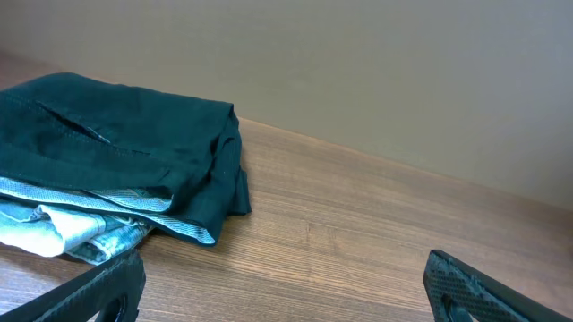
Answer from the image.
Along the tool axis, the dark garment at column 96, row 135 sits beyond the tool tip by 21.6 centimetres.
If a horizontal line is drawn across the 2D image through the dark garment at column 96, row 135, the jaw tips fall below it.
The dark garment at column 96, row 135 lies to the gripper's left.
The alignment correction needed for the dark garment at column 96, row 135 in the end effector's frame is 20.3 centimetres left and 3.8 centimetres down.
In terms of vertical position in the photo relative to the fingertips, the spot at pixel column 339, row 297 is further down.
